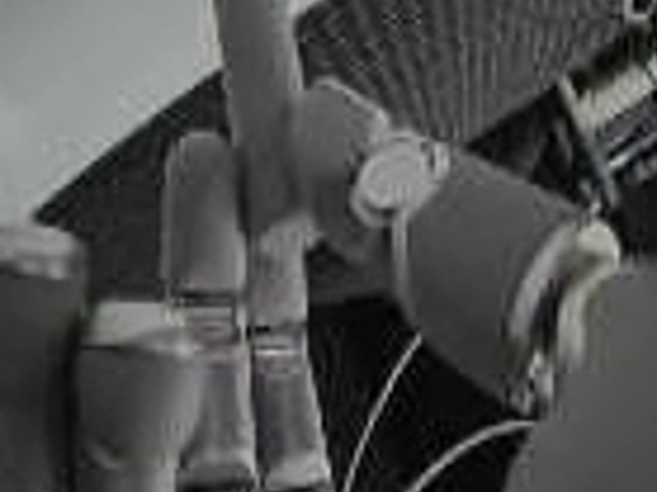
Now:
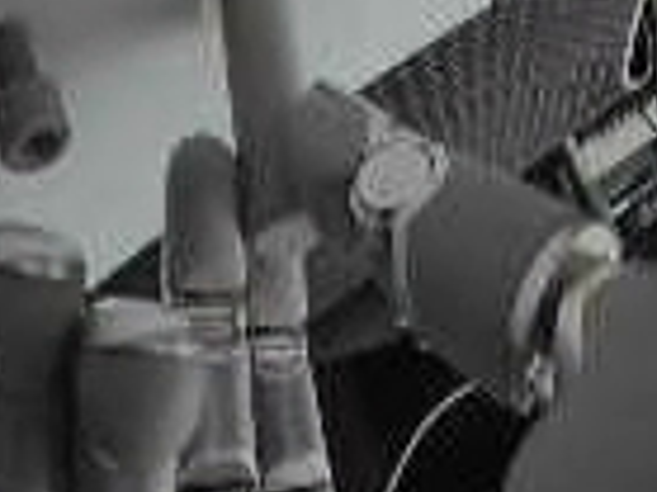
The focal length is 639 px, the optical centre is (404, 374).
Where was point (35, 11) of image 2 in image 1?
out of view
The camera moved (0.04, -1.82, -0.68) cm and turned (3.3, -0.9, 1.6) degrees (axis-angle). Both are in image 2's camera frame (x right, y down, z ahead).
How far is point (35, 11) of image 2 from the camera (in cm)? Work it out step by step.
Same point in image 1: out of view, so can't triangulate
Estimated depth ≈ 9.6 cm
